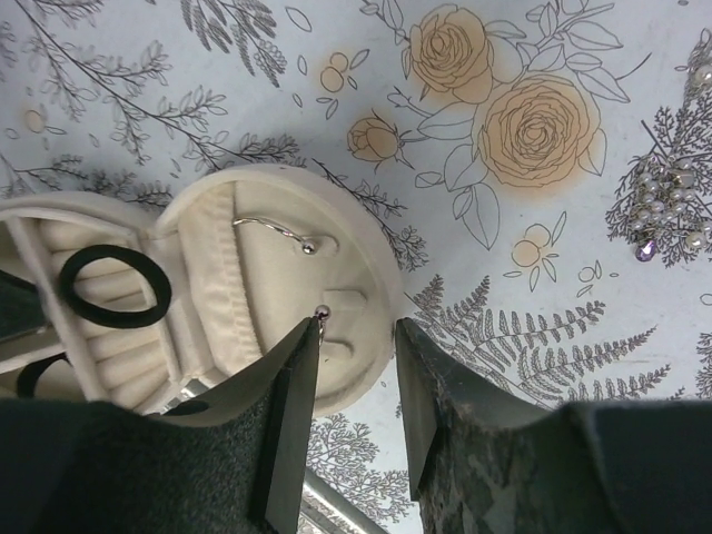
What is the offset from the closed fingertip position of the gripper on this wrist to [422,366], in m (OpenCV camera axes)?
(0.015, 0.003, -0.051)

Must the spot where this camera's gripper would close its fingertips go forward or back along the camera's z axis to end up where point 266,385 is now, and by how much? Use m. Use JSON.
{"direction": "back", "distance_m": 0.064}

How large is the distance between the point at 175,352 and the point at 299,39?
0.422 feet

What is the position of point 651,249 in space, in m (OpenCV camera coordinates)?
(0.106, -0.008, 0.157)

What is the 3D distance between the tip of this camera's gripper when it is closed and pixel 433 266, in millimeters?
45

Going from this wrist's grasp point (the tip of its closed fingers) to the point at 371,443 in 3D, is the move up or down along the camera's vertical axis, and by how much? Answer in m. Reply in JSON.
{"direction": "down", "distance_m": 0.064}

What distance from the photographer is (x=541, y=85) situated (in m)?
0.147

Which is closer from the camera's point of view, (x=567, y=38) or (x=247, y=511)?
(x=247, y=511)

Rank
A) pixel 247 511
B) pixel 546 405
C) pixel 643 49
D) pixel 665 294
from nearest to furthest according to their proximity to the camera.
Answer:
pixel 247 511 → pixel 643 49 → pixel 665 294 → pixel 546 405

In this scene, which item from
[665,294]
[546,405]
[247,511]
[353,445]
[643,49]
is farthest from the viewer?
[353,445]

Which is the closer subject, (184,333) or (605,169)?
(605,169)

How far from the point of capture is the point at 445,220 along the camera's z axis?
0.168 metres

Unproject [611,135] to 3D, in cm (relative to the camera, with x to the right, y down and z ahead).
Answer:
(8.7, -4.7, 14.9)

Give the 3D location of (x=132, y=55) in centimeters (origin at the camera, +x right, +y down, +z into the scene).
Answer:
(-8.8, -8.4, 16.7)

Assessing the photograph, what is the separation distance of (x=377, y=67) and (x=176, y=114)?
8.2 cm

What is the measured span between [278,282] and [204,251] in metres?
0.030

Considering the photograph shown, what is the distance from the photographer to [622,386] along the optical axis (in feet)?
0.587

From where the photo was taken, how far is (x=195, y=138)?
174 mm

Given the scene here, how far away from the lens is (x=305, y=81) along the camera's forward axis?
0.159 metres

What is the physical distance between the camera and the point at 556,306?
172 mm

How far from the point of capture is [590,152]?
5.97 inches

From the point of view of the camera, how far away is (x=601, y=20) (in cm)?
13.8

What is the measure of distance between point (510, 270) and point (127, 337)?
152mm

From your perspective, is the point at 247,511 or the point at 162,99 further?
the point at 162,99

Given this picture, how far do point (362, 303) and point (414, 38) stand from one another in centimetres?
9.4

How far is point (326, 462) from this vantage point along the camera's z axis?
8.60 inches

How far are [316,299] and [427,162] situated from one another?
0.066m
